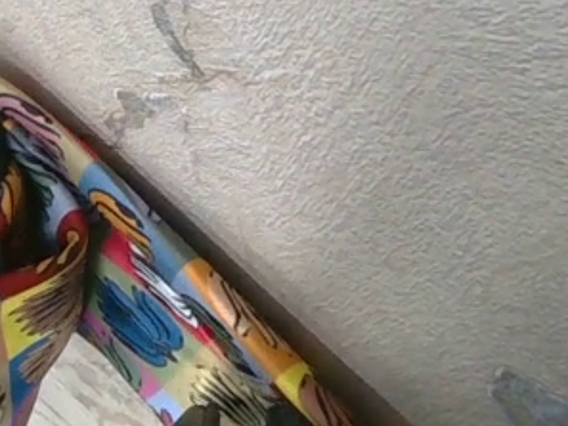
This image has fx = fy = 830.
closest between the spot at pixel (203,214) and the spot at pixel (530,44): the spot at pixel (530,44)
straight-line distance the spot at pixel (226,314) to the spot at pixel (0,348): 3.9 centimeters
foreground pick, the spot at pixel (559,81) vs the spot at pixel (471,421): the spot at pixel (559,81)
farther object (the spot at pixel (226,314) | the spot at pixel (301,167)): the spot at pixel (226,314)
